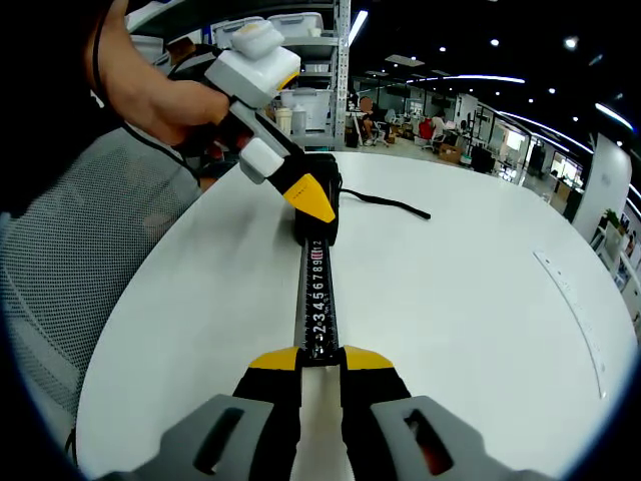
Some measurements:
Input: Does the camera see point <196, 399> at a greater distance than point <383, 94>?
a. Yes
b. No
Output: b.
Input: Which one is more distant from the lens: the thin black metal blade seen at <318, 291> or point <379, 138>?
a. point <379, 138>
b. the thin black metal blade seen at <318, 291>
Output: a.
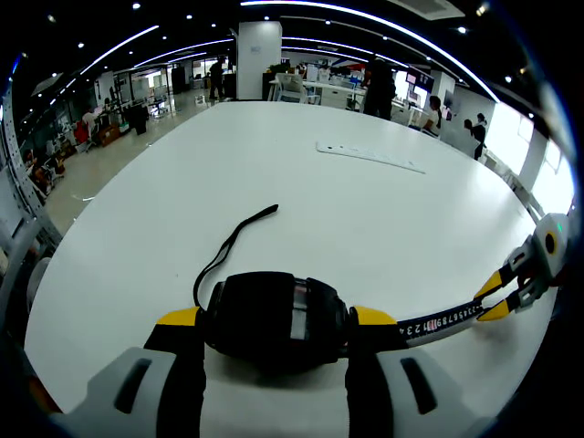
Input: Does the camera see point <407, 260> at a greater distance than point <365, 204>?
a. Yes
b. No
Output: b.
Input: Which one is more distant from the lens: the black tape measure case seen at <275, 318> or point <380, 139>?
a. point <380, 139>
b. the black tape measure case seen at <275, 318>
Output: a.
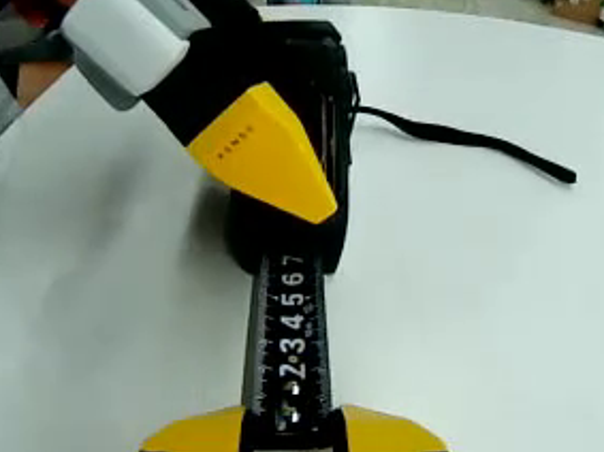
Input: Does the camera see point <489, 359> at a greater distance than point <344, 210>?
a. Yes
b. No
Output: b.
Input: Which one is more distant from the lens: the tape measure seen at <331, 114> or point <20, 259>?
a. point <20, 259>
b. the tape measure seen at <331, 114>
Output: a.
